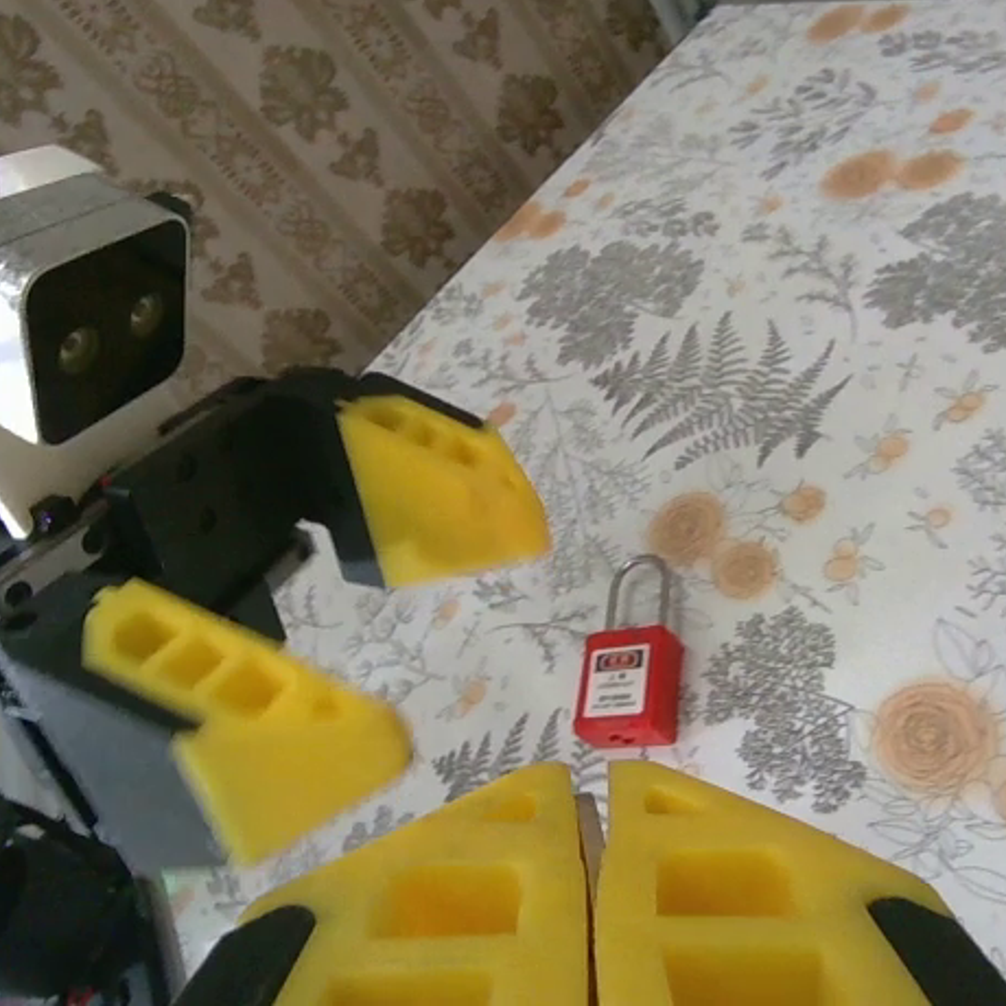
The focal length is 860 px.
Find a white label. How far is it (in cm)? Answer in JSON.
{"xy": [617, 689], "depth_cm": 34.8}
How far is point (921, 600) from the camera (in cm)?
32.3
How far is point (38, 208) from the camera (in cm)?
15.7
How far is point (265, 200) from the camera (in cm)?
65.7
